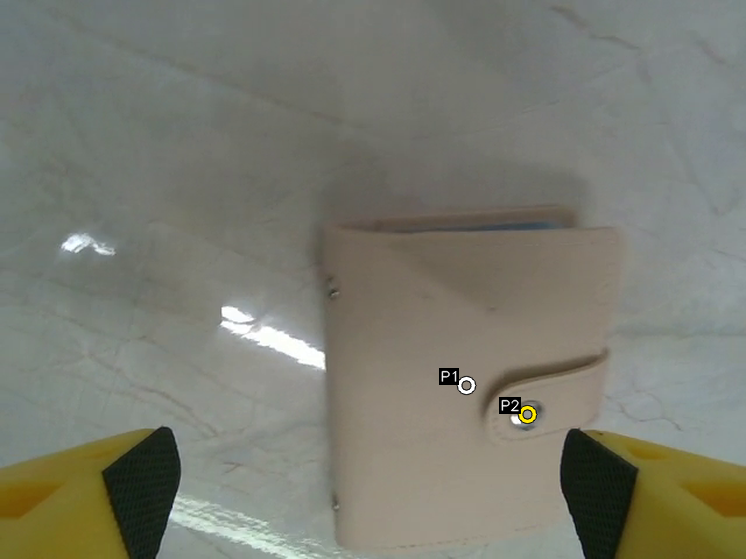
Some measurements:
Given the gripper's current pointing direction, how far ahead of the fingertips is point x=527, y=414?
Ignoring sideways offset, point x=527, y=414 is ahead of the fingertips along the gripper's pointing direction by 3.2 centimetres.
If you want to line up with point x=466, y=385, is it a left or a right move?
Horizontally, point x=466, y=385 is offset from the gripper to the right.
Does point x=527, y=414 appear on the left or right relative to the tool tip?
From the hand's current position, point x=527, y=414 is to the right.
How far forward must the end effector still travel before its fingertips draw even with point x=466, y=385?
The axial distance from the jaws to point x=466, y=385 is 3.2 centimetres.
